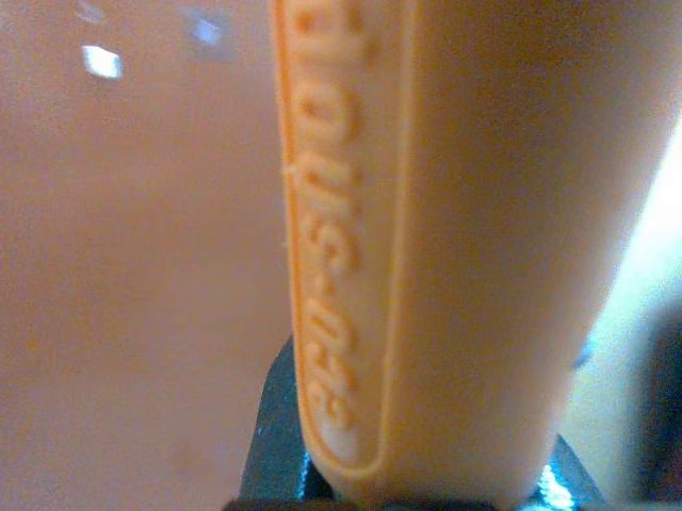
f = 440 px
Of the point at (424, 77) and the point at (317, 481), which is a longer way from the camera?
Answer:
The point at (317, 481).
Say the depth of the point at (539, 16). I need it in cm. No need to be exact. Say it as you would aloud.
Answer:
Four centimetres.
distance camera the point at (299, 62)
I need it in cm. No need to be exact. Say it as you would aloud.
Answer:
Five centimetres.
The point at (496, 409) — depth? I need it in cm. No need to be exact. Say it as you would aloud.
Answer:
Six centimetres.
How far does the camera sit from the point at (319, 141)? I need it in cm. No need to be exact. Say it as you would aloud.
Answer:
Five centimetres.
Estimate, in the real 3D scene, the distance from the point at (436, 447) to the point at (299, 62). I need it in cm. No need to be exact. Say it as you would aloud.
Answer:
Five centimetres.
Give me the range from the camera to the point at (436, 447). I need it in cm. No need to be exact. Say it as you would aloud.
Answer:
Six centimetres.
